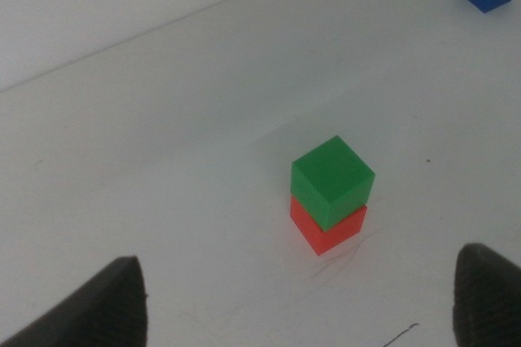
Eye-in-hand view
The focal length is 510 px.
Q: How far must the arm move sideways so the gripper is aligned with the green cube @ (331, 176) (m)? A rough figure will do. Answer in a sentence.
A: The off-center distance of the green cube @ (331, 176) from the gripper centerline is 0.03 metres to the right.
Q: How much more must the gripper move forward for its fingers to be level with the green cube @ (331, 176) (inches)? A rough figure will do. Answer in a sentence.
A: Moving straight along its axis, the tool tip reaches the level of the green cube @ (331, 176) after 11 inches.
